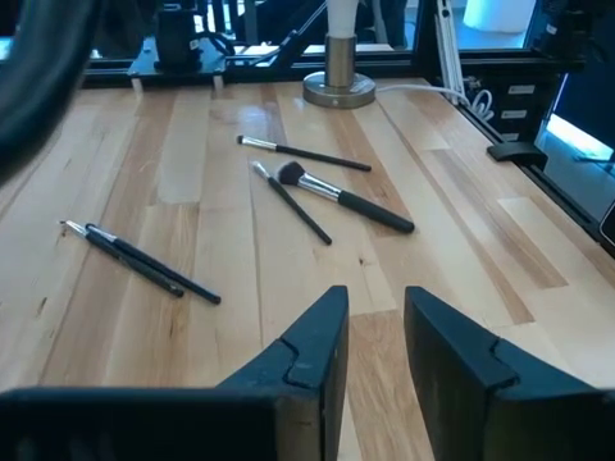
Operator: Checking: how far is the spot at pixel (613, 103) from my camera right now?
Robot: about 1.974 metres
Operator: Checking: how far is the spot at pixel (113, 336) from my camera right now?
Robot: about 0.262 metres
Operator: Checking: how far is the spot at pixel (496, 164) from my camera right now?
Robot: about 0.418 metres
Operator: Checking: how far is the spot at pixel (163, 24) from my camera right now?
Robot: about 0.553 metres
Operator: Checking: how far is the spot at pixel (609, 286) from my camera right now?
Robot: about 0.282 metres
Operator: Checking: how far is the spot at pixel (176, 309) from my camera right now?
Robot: about 0.277 metres
